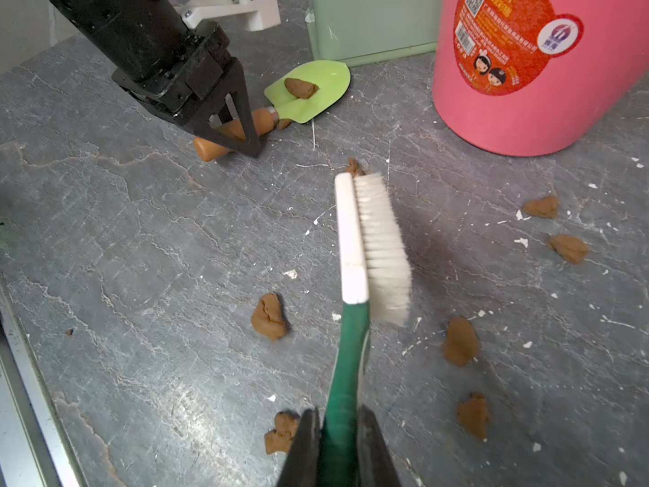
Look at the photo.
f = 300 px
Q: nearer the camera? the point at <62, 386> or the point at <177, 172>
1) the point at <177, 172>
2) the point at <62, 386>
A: 2)
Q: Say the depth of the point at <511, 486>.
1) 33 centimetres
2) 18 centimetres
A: 2)
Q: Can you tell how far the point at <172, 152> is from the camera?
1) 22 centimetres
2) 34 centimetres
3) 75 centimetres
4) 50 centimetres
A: 2)
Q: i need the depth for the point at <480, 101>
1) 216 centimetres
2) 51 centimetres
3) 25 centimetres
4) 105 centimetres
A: 3)
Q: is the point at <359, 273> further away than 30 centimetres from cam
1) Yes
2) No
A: 2)
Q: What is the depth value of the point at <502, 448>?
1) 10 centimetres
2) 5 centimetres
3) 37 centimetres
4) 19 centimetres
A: 4)
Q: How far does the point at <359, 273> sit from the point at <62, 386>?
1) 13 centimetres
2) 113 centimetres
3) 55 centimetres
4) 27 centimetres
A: 4)
